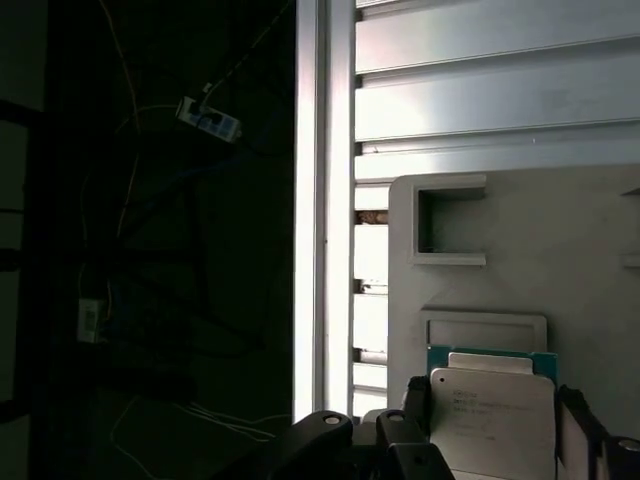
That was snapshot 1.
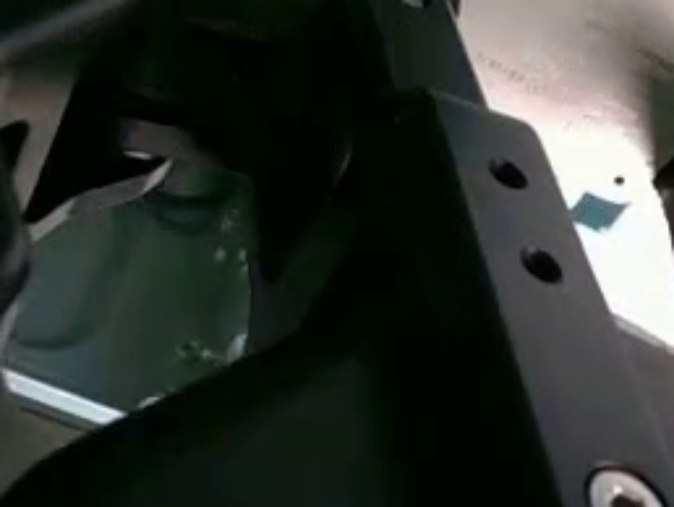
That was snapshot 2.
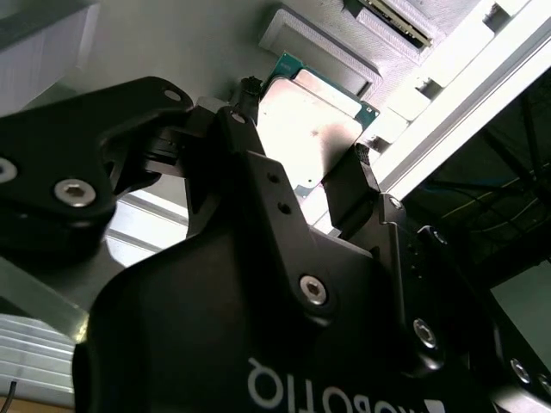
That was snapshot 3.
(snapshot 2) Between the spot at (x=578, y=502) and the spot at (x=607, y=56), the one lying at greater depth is the spot at (x=607, y=56).
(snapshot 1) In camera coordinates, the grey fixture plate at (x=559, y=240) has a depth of 134 mm.
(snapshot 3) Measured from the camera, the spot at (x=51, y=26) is 122 mm away.
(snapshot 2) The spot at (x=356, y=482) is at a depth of 71 mm.
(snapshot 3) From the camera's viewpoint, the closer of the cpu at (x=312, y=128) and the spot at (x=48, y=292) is the spot at (x=48, y=292).
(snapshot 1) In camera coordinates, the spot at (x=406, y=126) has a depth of 170 mm.
